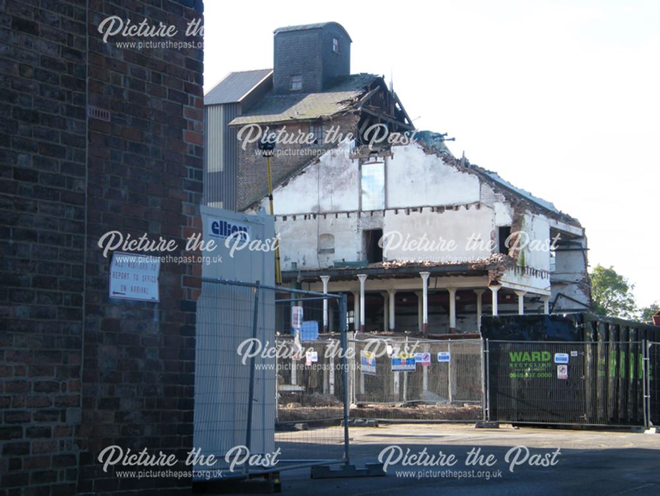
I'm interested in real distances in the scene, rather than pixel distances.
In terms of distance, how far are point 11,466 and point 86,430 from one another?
82 centimetres

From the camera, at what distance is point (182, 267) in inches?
352

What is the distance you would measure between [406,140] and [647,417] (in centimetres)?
3241

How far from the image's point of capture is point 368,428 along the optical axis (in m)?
23.9

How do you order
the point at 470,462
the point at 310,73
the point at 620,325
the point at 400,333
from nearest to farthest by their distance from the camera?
the point at 470,462
the point at 620,325
the point at 400,333
the point at 310,73

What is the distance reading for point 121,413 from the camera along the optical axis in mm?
8227

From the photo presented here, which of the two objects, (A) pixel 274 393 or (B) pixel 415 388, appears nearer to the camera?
(A) pixel 274 393

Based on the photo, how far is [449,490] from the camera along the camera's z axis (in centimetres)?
1030

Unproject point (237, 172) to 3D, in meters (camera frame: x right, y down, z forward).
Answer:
(-5.69, -4.62, 59.41)

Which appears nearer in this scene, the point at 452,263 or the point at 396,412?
the point at 396,412

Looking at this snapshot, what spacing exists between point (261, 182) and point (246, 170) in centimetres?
138

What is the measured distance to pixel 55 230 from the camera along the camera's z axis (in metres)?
7.72

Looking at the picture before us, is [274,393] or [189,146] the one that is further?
[274,393]

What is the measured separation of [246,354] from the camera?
33.4 feet

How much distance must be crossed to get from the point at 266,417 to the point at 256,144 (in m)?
49.2

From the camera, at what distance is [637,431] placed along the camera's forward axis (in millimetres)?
21953

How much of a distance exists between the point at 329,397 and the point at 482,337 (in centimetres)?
928

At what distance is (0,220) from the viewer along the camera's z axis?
24.0 feet

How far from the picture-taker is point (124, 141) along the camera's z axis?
848 cm

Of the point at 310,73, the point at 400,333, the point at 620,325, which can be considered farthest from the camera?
the point at 310,73

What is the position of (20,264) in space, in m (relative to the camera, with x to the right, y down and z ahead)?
(-2.37, 0.13, 7.42)

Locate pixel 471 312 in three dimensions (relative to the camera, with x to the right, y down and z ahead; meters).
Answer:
(8.21, 3.71, 56.16)

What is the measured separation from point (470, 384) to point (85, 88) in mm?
20625
